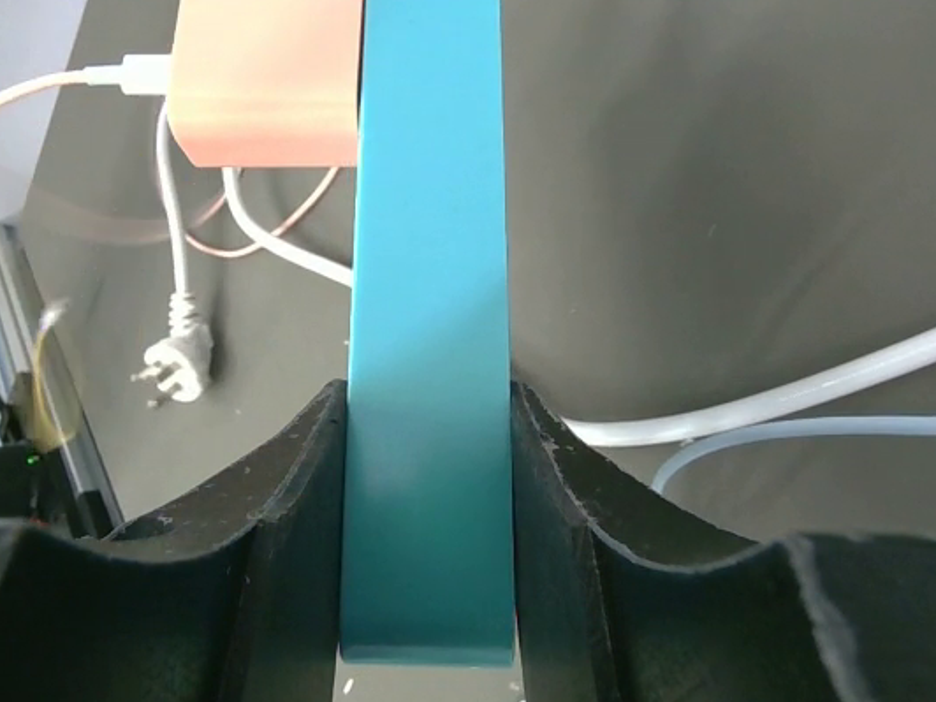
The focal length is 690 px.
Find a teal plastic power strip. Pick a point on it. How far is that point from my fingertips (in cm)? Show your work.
Where the fingertips would meet: pixel (431, 396), depth ≈ 14.9 cm
Teal plastic power strip: pixel (426, 512), depth ≈ 12.0 cm
Forward = object depth − fingertip depth = 12.0 − 14.9 = -2.9 cm
Right of the fingertips ≈ 0.0 cm
Down from the fingertips ≈ 1.6 cm
Total distance = √(forward² + right² + down²) = √((-2.9)² + 0.0² + 1.6²) = 3.3 cm
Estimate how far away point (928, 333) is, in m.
0.15
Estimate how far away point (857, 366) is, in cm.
16.3
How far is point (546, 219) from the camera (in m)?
0.23
